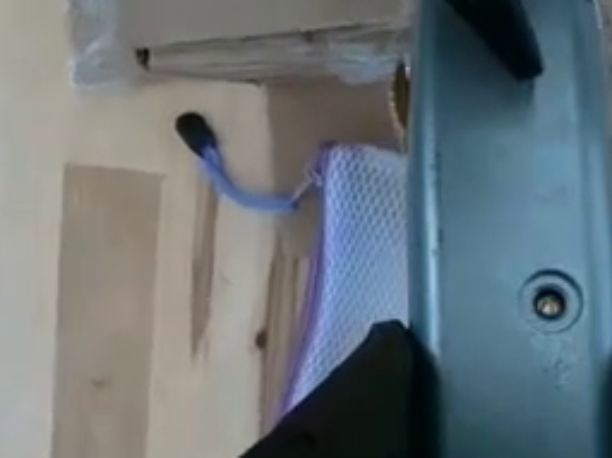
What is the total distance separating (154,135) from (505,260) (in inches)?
11.03

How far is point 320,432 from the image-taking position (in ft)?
0.237

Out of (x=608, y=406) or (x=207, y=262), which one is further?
(x=207, y=262)

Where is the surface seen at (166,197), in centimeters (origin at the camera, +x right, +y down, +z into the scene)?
(-5.9, -1.4, 35.7)

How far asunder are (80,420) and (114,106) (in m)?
0.143

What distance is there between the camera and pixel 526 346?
0.296ft

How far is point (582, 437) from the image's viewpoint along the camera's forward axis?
0.087 meters

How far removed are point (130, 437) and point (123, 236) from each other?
9.3 cm

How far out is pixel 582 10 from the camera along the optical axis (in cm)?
9.7

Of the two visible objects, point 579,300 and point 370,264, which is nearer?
point 579,300

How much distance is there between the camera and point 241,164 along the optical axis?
1.147 feet

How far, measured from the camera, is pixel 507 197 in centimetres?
9.4

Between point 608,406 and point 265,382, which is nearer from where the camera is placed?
point 608,406

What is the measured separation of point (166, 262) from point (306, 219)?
0.065 meters

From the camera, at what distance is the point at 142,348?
368 millimetres

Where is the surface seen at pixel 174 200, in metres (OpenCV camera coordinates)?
(-0.056, -0.013, 0.357)

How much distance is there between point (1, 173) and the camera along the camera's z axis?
0.370m

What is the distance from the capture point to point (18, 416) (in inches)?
15.07

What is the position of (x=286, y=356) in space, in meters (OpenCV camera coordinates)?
(-0.007, 0.057, 0.357)

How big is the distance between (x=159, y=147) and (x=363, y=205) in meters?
0.098
